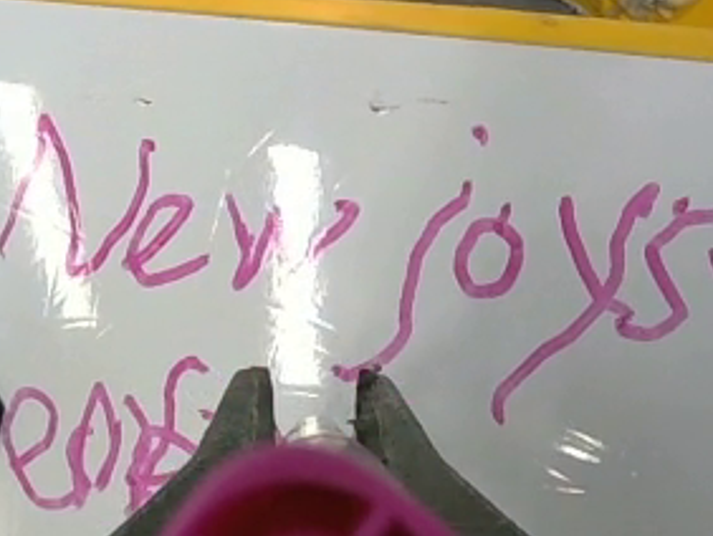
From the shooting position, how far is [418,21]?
18.8 centimetres

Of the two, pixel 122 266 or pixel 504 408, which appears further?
pixel 122 266

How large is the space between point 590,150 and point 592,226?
0.54 inches

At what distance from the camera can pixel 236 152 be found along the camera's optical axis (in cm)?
20.5

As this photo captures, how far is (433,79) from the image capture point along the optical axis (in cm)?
18.9

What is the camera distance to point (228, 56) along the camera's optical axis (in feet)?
0.664

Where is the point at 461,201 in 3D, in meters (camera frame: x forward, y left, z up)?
(0.190, -0.020, 0.013)

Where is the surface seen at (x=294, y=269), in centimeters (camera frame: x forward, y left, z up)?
(20.5, 1.3, 0.0)

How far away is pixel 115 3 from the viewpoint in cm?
20.9

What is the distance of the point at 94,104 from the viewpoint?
0.704 ft

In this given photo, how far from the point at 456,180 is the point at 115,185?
76mm

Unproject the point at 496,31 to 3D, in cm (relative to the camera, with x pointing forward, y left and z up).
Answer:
(18.3, -2.6, 4.3)

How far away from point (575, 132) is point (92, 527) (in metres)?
0.142

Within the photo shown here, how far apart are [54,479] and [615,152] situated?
148 mm

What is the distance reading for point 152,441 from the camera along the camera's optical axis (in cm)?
22.2

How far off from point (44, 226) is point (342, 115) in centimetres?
7.6

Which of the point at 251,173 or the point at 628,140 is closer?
the point at 628,140

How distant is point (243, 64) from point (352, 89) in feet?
0.079

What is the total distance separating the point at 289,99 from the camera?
0.654 feet

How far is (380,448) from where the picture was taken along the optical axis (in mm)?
118
